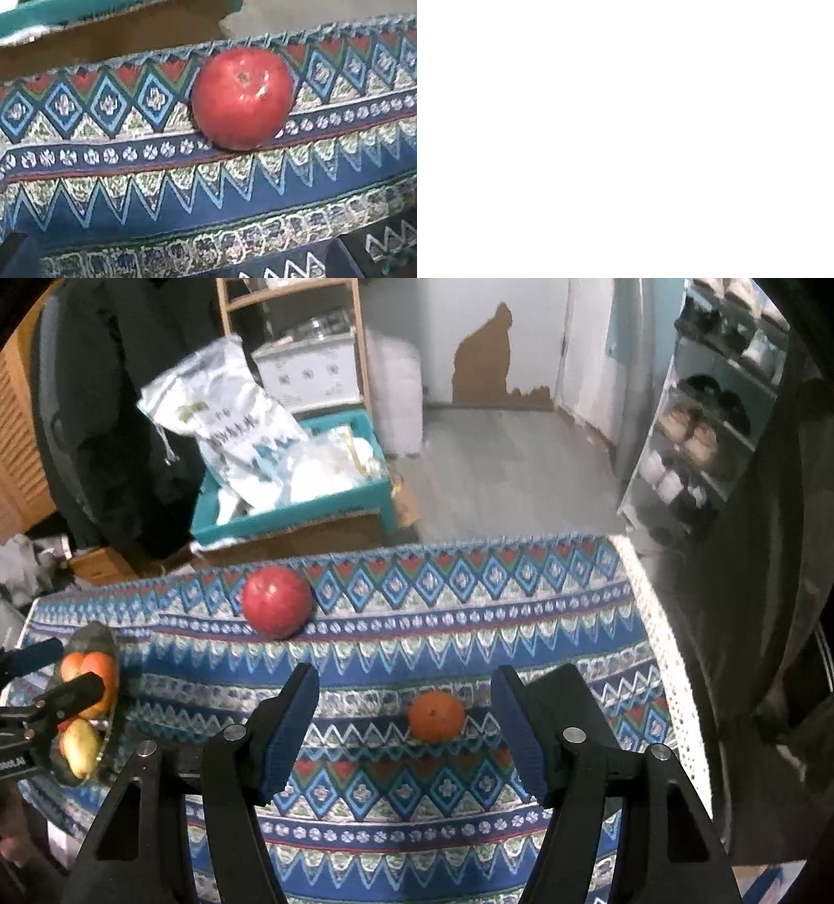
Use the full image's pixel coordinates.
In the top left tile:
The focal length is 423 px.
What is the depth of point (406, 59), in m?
0.367
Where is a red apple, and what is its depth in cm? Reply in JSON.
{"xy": [242, 97], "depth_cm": 27.4}
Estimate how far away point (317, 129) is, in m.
0.335
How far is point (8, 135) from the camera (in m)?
0.281
